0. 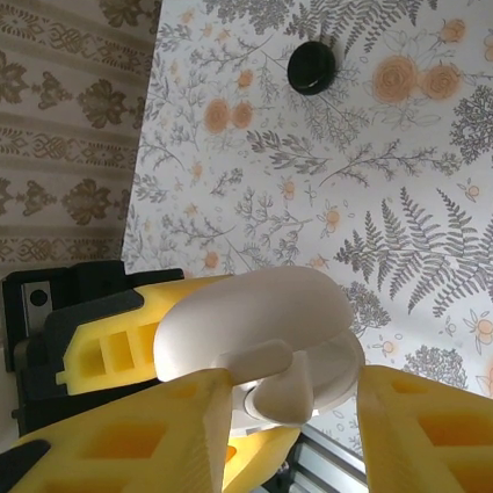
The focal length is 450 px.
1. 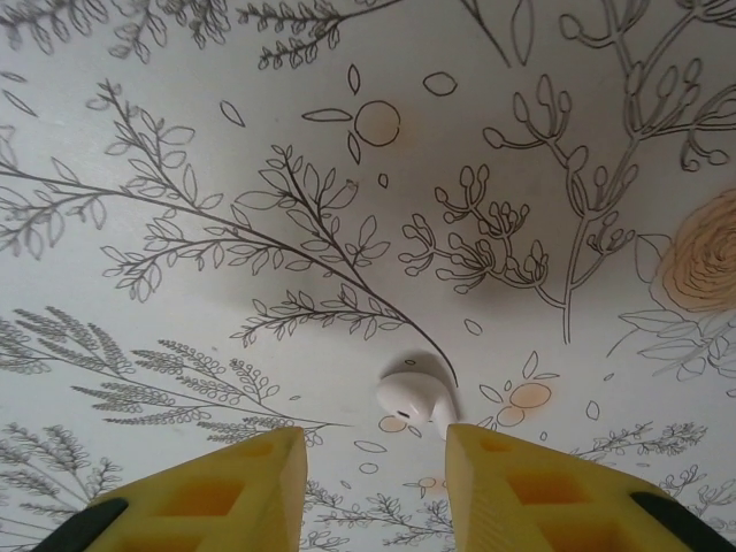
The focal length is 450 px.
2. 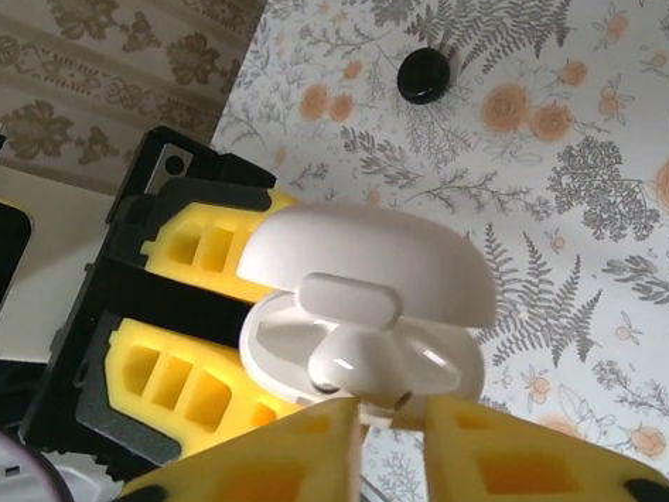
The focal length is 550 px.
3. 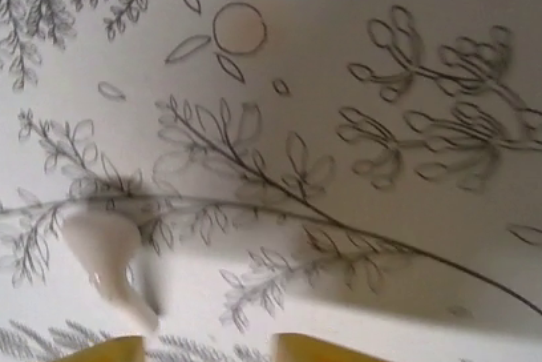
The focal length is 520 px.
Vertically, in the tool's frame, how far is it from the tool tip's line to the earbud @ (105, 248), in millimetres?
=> up 7 millimeters
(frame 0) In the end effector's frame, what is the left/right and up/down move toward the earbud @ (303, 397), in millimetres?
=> right 2 millimeters; down 4 millimeters
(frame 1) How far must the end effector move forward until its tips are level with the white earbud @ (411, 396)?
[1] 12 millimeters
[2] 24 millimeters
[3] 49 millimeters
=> [2]
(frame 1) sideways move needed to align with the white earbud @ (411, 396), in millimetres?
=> right 9 millimeters
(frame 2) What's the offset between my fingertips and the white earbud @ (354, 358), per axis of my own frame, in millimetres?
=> left 6 millimeters; up 10 millimeters; forward 4 millimeters
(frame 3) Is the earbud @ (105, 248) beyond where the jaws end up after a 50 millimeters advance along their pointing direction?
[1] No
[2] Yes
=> [1]
